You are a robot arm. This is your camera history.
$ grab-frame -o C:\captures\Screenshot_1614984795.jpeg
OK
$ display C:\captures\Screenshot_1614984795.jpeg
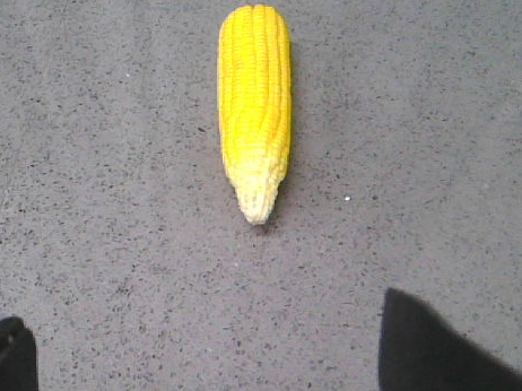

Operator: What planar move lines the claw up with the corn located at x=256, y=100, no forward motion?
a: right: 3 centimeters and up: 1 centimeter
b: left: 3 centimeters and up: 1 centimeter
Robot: a
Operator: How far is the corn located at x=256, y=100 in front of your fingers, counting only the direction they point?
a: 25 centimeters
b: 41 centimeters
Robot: a
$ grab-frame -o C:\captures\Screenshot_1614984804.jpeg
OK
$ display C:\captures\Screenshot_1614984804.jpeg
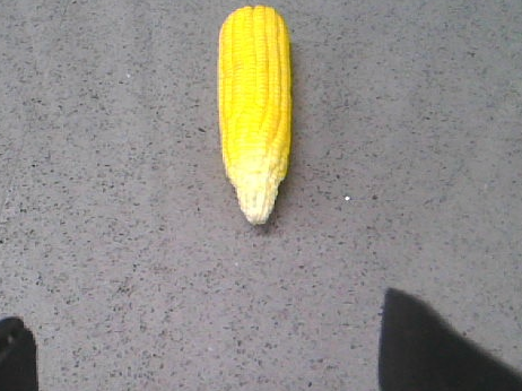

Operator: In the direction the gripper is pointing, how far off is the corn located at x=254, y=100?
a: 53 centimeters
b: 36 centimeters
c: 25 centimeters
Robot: c
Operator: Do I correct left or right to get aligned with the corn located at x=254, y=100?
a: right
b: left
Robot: a
